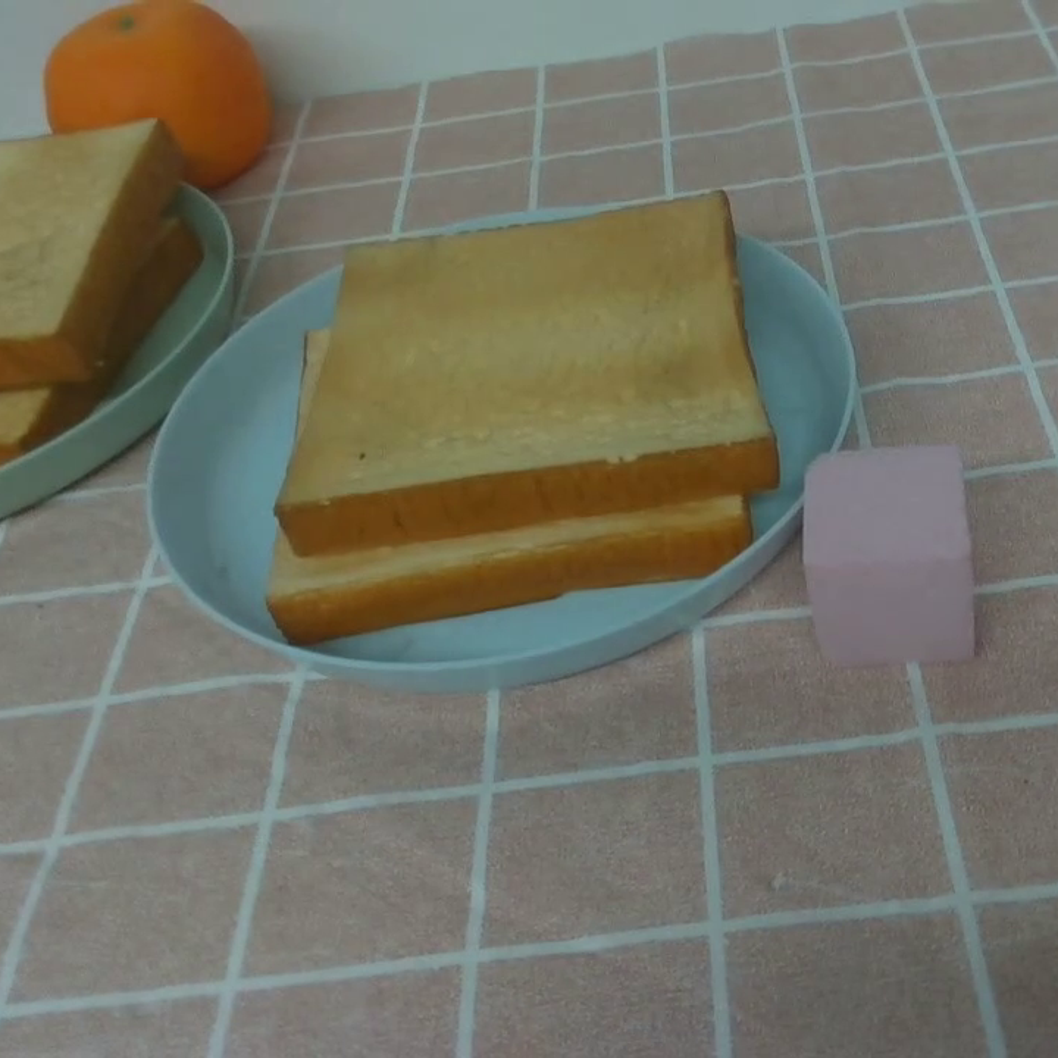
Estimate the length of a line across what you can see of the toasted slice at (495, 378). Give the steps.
Actual size ≈ 12.4 cm
Opposite edges: (308, 406), (746, 341)
Size in the image = sqrt((746 - 308)^2 + (406 - 341)^2) = 443 px
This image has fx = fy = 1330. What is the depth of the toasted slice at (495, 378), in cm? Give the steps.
Depth = focal length * actual size / size in the image = 1330 * 12.4 / 443 = 37.2 cm
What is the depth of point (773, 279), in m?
0.430
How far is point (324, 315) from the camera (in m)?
0.446
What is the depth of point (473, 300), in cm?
40.3
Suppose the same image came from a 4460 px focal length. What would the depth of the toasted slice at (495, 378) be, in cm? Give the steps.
Depth = focal length * actual size / size in the image = 4460 * 12.4 / 443 = 124.8 cm
